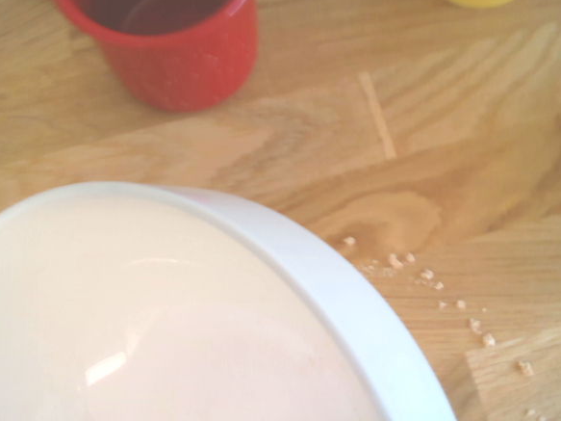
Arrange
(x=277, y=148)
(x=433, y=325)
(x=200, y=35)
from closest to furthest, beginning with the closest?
(x=200, y=35) < (x=433, y=325) < (x=277, y=148)

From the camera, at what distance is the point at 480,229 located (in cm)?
28.2

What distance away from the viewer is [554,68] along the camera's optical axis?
0.306 metres

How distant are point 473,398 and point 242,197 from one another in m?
0.140

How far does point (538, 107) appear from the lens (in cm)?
30.0

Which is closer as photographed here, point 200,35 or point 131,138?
point 200,35

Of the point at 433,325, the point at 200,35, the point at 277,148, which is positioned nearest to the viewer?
the point at 200,35

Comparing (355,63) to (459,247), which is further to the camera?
(355,63)

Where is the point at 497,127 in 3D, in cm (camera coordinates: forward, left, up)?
(29.7, -10.9, 4.2)

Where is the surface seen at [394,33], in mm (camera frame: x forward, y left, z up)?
(313, -60, 94)

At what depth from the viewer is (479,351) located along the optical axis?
26.6cm

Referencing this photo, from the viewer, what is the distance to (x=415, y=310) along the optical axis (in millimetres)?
272

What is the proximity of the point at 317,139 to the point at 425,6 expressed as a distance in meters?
0.097

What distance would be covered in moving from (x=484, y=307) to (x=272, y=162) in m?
0.122

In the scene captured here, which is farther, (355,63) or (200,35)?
(355,63)

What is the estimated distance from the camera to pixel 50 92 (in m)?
0.306

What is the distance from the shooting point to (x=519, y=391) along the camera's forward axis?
0.261 metres

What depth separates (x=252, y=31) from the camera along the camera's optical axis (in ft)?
0.892

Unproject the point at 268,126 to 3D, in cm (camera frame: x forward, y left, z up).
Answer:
(29.9, 0.6, 4.3)

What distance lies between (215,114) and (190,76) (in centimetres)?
4.3

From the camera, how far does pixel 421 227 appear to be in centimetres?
28.3

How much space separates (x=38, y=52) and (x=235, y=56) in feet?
0.382

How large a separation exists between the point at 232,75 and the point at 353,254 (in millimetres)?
104
